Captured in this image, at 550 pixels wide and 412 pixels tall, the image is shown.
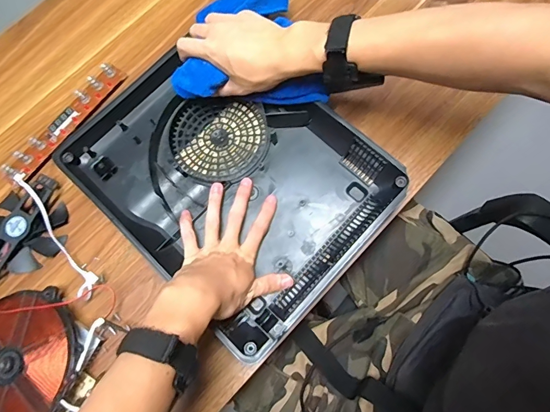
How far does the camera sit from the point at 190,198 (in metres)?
0.496

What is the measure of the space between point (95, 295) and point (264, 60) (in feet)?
1.130

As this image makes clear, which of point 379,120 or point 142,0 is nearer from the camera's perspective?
point 379,120

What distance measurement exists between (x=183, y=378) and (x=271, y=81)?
303mm

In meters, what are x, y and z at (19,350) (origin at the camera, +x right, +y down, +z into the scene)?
(-0.286, 0.162, 0.463)

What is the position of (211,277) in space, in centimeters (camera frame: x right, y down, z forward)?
(-6.2, 7.0, 39.3)

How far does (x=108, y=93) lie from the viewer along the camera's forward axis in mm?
555

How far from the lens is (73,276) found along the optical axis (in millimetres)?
504

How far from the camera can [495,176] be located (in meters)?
0.594

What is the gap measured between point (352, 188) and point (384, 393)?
0.297 meters

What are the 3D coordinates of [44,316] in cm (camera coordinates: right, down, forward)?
(-26.1, 12.5, 46.6)

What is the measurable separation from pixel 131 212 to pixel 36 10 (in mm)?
370

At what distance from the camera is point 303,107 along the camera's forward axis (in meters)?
0.479

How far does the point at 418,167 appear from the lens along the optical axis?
19.51 inches

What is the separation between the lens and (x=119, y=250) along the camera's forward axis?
510 millimetres

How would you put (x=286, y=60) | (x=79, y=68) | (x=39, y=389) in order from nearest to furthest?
(x=286, y=60), (x=39, y=389), (x=79, y=68)

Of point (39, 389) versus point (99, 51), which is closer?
point (39, 389)

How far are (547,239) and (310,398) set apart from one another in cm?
41.3

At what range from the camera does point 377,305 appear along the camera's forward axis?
2.109ft

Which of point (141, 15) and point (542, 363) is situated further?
point (141, 15)

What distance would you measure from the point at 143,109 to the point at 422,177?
36.6 cm

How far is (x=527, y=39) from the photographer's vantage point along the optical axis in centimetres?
29.3

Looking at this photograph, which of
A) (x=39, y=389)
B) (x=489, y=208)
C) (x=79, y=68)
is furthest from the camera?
(x=489, y=208)
